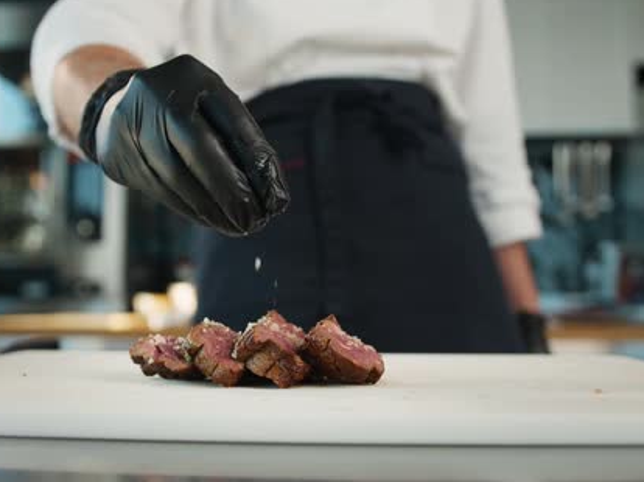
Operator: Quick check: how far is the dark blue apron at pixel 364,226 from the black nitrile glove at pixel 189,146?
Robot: They're about 0.43 metres apart.
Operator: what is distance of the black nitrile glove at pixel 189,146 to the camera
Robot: Around 0.91 metres.
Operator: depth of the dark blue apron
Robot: Roughly 1.30 metres from the viewpoint.
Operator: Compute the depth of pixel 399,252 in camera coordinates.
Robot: Looks like 1.31 metres.
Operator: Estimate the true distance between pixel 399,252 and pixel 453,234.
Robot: ~0.07 metres
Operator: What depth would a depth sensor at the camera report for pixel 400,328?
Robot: 1.30 metres or so.
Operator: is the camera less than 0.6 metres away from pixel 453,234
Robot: No
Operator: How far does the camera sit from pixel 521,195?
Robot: 1.48 metres from the camera.
